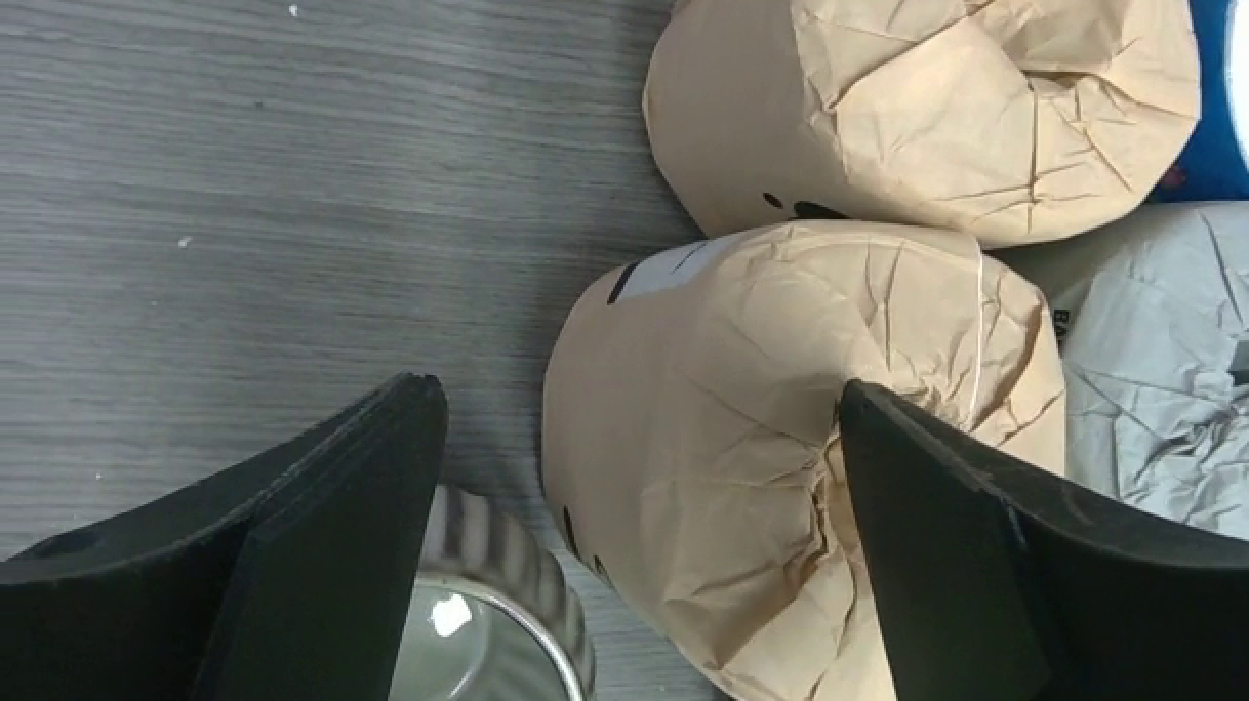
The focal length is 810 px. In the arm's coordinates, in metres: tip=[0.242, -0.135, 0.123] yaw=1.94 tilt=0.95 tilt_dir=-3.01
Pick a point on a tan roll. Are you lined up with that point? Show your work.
Tan roll: pixel (704, 361)
Where the gripper would land if lowered vertically: (617, 396)
Gap right in the picture ≈ 0.010 m
Gap up in the picture ≈ 0.008 m
Picture right, in the arm's axes = (cos(yaw), sin(yaw)) = (cos(1.94), sin(1.94)) = (-0.361, 0.933)
Picture up, in the arm's axes = (-sin(yaw), cos(yaw)) = (-0.933, -0.361)
Move = gap right × picture right + gap up × picture up = 0.010 × (-0.361, 0.933) + 0.008 × (-0.933, -0.361) = (-0.011, 0.006) m
Target = tip + move = (0.242, -0.135) + (-0.011, 0.006) = (0.231, -0.129) m
Distance to move = √((-0.011)² + 0.006²) = 0.013 m
Lined up (within 0.02 m)? 0.013 < 0.02, so yes
